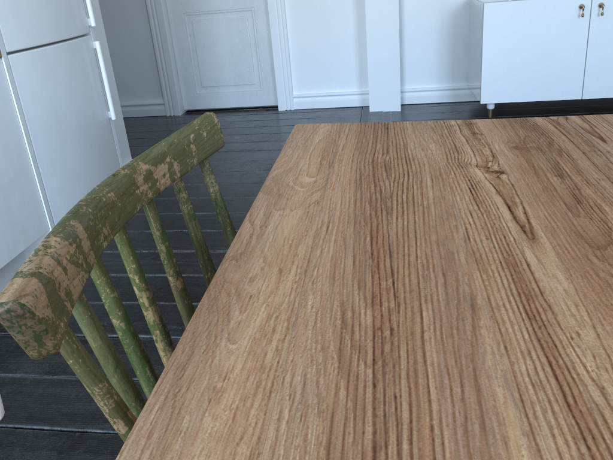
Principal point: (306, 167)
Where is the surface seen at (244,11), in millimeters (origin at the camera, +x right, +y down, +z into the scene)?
(-463, -1165, 3938)

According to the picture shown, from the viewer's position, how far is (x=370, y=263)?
0.54 metres

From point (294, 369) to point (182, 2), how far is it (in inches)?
155

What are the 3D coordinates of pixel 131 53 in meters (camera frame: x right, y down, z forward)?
(-1.37, -0.89, 4.11)

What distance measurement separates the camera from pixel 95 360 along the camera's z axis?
4.99 ft

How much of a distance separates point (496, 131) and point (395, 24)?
2.82 meters

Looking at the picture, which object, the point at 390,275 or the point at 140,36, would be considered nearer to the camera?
the point at 390,275

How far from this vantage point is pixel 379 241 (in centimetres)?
59

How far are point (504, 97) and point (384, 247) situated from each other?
3.01 m

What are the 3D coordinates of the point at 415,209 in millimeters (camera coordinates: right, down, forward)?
(136, 53, 655)

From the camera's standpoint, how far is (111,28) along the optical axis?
4061 mm

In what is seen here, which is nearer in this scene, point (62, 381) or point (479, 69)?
point (62, 381)

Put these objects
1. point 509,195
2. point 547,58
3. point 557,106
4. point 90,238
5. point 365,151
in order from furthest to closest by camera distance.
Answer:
point 557,106, point 547,58, point 365,151, point 509,195, point 90,238

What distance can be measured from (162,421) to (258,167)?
101 inches

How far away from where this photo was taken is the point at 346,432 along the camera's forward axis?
0.35 meters

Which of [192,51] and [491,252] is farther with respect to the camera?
[192,51]

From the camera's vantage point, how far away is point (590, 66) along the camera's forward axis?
3.17 meters

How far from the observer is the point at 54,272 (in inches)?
15.5

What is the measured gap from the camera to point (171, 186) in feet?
9.08

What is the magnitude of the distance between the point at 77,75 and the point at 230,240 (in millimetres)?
1771

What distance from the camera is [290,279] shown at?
1.73ft

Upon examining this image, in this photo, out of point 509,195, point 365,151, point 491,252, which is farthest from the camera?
point 365,151

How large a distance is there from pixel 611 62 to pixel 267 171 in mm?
2153
